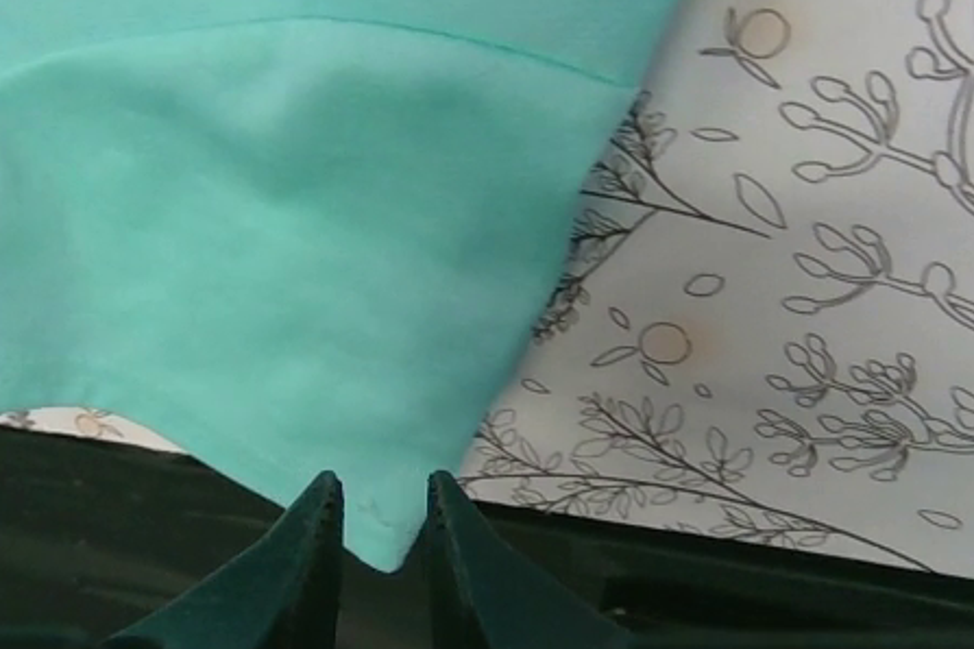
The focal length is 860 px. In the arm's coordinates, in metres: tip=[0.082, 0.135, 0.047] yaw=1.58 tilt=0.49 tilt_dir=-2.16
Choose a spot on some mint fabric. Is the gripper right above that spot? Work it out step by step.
Mint fabric: at (208, 144)
Going straight down, the gripper lands at: (451, 390)
Gap right in the picture: about -0.048 m
Gap up in the picture: about 0.047 m
Picture right, in the arm's axes = (cos(yaw), sin(yaw)) = (cos(1.58), sin(1.58)) = (-0.009, 1.000)
Picture up, in the arm's axes = (-sin(yaw), cos(yaw)) = (-1.000, -0.009)
Move = gap right * picture right + gap up * picture up = -0.048 * (-0.009, 1.000) + 0.047 * (-1.000, -0.009) = (-0.047, -0.048) m
Target = tip + move = (0.082, 0.135) + (-0.047, -0.048) = (0.035, 0.087) m
Distance to move = sqrt((-0.047)^2 + (-0.048)^2) = 0.067 m
Lined up (within 0.02 m)? 0.067 >= 0.02, so no
